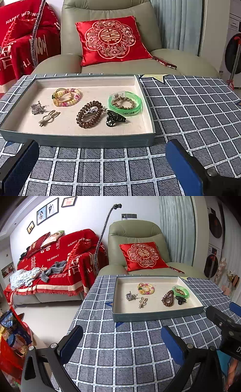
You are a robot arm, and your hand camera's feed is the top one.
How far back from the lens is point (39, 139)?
About 22.3 cm.
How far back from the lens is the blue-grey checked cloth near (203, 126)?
About 29.0 cm.
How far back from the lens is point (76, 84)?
About 40.1 cm.
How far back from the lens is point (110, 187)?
About 18.7 cm.
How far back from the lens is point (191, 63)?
About 75.0 cm.
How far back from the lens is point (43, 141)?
About 22.9 cm.
